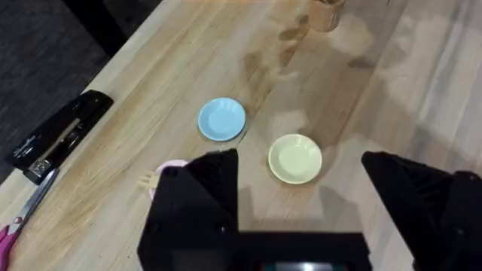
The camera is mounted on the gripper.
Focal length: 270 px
Operator: how wide would u say the light blue plate is
Robot: 3.1 inches
Operator: Can you measure the black stapler at (x=47, y=146) to the light blue plate at (x=221, y=117)?
Robot: 10.9 inches
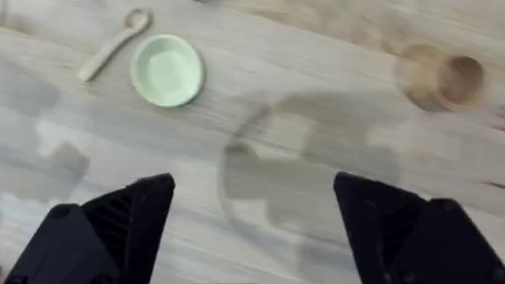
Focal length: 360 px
Operator: how wide would u say the pale yellow plate is
Robot: 3.3 inches
Operator: Can you measure the small wooden spoon at (x=139, y=17) to the pale yellow plate at (x=166, y=71)?
Robot: 2.7 inches
